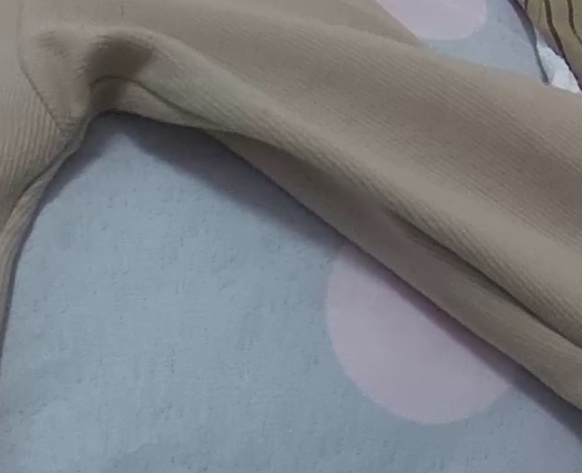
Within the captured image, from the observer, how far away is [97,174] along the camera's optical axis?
199mm

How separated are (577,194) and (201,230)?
0.115 metres

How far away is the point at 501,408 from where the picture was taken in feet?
0.656

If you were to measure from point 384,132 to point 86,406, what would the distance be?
11.5 cm

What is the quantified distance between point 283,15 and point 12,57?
8.6 centimetres

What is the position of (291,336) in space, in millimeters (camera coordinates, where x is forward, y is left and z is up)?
(192, 0, -29)

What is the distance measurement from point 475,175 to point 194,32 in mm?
94

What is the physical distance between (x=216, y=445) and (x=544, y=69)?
20.3 cm

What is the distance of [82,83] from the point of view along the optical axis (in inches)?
7.26

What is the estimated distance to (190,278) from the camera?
19.2 centimetres

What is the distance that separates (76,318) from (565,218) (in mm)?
147

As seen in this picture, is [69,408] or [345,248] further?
[345,248]

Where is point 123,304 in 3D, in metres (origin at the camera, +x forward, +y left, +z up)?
(0.184, 0.048, -0.019)

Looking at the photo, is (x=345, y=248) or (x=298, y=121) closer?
(x=298, y=121)

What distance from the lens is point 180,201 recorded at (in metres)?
0.201

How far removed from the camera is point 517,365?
207mm

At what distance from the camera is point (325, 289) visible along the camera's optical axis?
200mm

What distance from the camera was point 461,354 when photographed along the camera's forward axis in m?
0.203

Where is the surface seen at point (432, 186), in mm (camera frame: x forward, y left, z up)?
(185, -40, 15)

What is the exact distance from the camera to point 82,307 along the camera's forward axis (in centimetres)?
18.0

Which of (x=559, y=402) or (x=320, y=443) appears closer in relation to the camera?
(x=320, y=443)
